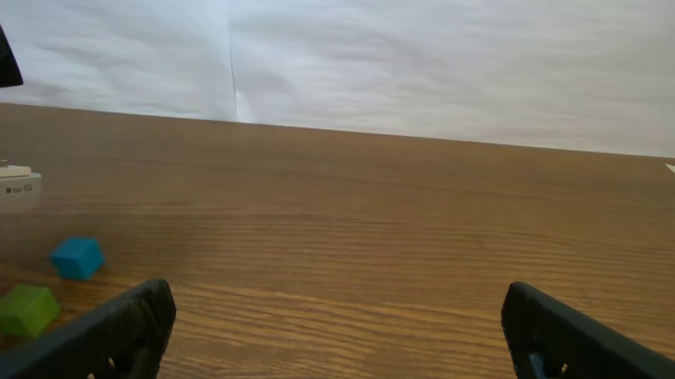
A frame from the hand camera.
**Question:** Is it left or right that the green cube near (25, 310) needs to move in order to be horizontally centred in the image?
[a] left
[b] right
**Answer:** b

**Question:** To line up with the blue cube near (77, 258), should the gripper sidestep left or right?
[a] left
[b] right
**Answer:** a

